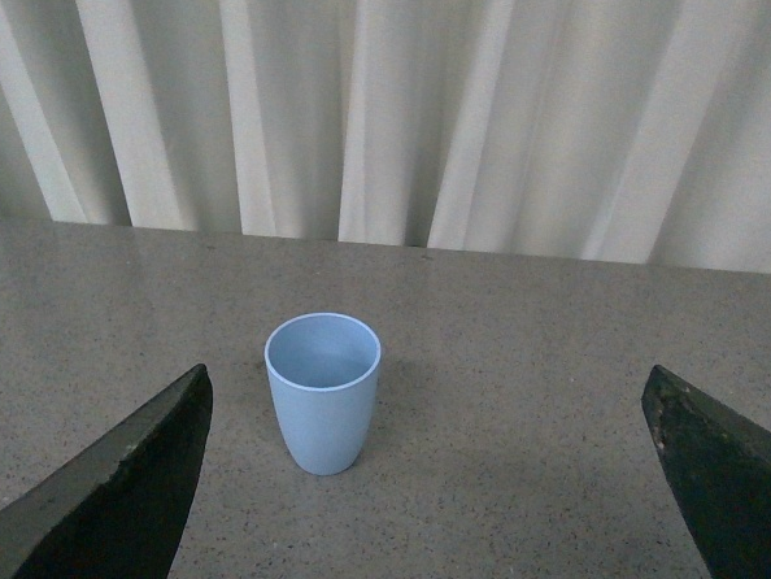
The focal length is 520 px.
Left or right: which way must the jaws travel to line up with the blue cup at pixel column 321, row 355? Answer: left
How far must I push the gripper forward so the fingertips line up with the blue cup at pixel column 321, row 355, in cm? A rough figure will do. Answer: 24 cm
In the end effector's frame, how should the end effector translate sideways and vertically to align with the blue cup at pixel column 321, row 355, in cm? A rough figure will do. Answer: 5 cm left, 18 cm down
